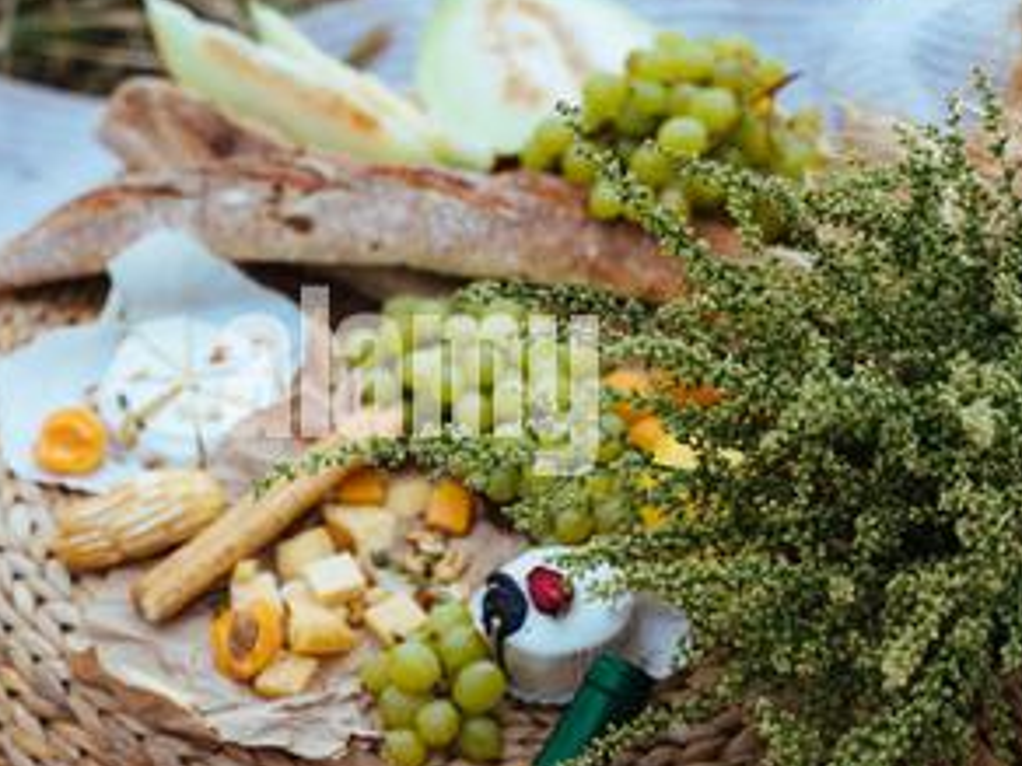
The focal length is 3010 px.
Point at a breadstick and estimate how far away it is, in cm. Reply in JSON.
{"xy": [243, 529], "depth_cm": 156.9}
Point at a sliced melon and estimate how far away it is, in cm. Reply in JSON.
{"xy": [288, 89], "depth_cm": 179.6}
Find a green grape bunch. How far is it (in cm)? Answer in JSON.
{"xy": [680, 124], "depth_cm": 160.8}
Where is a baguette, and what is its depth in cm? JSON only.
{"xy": [327, 215], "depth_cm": 168.3}
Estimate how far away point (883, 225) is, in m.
1.385
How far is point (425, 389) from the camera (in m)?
1.594
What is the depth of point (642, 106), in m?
1.633
